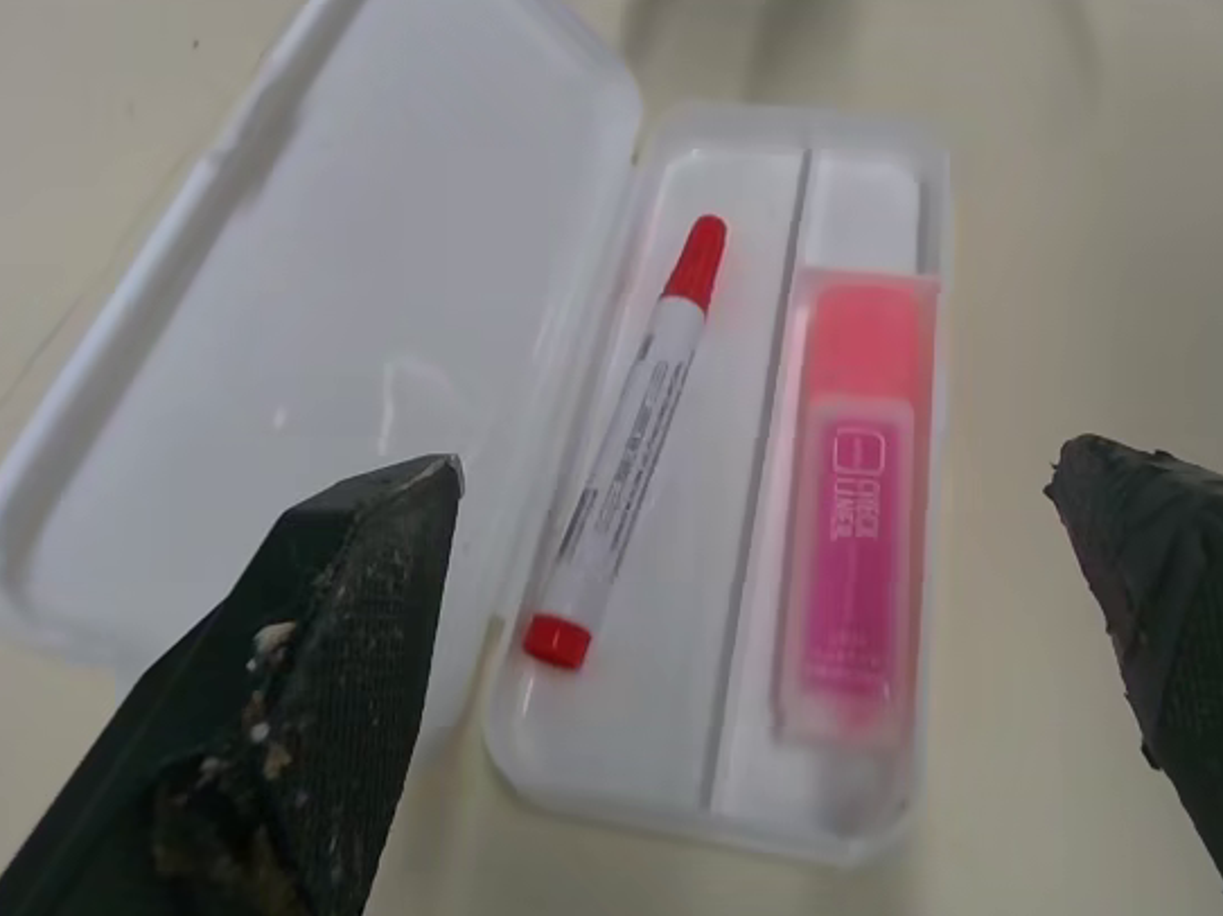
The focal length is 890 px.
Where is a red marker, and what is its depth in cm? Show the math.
Pixel: (594, 542)
Endpoints: (608, 430), (660, 451)
Size in pixels = √((660 - 608)² + (451 - 430)²) = 56 px
Physical size ≈ 1.3 cm
Depth = focal length × physical size / size in pixels = 890 × 1.3 / 56 = 20.7 cm
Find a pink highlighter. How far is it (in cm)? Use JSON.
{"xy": [856, 538], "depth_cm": 19.4}
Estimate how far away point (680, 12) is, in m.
0.313
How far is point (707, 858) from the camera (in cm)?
17.1
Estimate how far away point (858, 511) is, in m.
0.197
